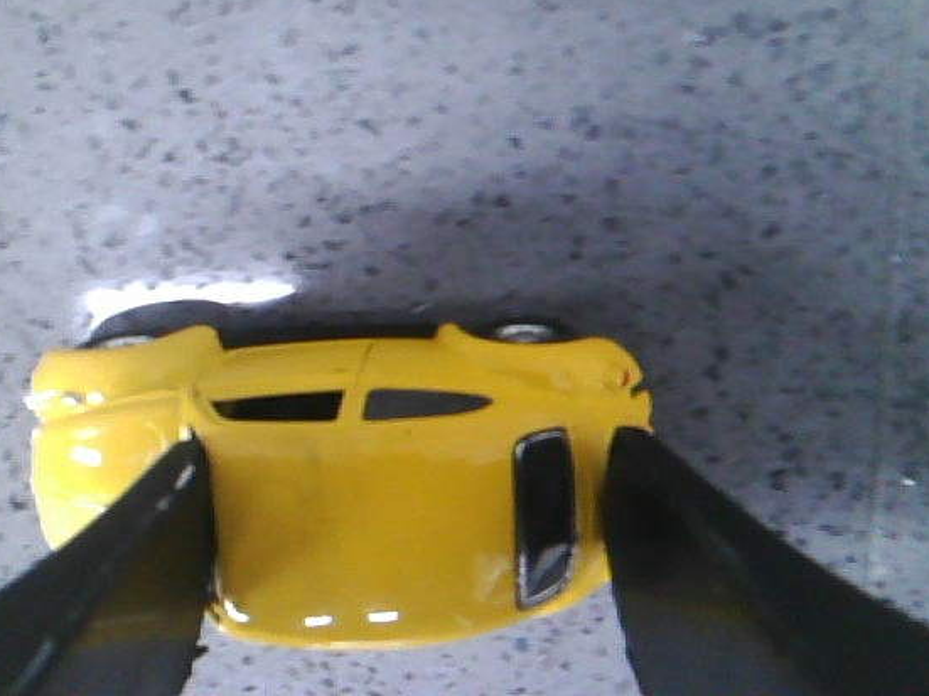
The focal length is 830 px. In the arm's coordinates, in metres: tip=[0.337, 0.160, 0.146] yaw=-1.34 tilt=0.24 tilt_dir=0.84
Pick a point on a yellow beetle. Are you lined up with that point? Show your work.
Yellow beetle: pixel (405, 484)
Going straight down, the gripper lands at: (427, 499)
Offset right in the picture: about -0.003 m
Offset up in the picture: about 0.003 m
Picture right, in the arm's axes = (cos(yaw), sin(yaw)) = (cos(-1.34), sin(-1.34)) = (0.229, -0.973)
Picture up, in the arm's axes = (-sin(yaw), cos(yaw)) = (0.973, 0.229)
Move = offset right * picture right + offset up * picture up = -0.003 * (0.229, -0.973) + 0.003 * (0.973, 0.229) = (0.002, 0.004) m
Target = tip + move = (0.337, 0.160) + (0.002, 0.004) = (0.339, 0.164) m
Distance to move = sqrt(0.002^2 + 0.004^2) = 0.004 m
Lined up (within 0.02 m)? 0.004 < 0.02, so yes
